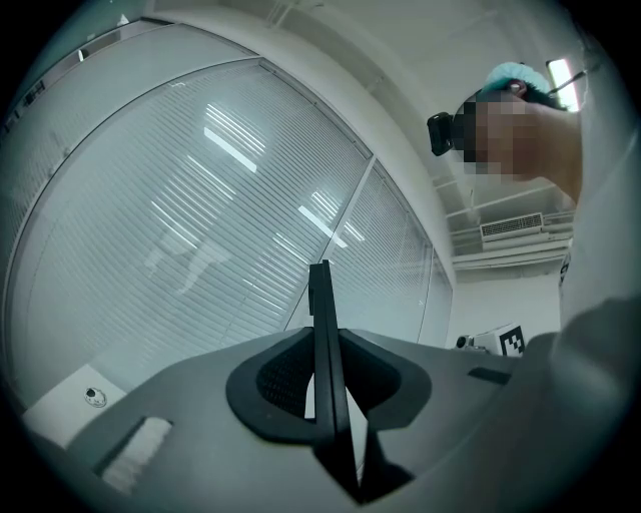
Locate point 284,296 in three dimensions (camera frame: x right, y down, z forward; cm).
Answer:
(-12.6, 14.5, 52.8)

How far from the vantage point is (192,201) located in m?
0.389

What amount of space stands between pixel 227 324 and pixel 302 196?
1.838 feet

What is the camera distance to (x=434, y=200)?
68.17 inches

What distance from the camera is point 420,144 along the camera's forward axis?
1.599 metres

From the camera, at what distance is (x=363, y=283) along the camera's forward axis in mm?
744

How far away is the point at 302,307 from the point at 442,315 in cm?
185.4

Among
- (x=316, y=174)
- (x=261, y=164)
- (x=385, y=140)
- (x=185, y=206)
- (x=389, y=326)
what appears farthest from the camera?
(x=385, y=140)

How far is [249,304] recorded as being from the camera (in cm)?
46.0

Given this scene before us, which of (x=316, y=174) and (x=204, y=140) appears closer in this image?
(x=204, y=140)

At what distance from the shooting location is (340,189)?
75.1cm

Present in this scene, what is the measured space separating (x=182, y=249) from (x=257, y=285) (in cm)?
26.4

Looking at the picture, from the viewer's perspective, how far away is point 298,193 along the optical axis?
61.4 cm

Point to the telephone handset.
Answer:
(321, 322)

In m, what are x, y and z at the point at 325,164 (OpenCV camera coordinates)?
(0.026, -0.478, 0.719)

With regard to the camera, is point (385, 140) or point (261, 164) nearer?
point (261, 164)

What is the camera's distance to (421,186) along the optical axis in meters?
1.490

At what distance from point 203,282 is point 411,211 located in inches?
58.95
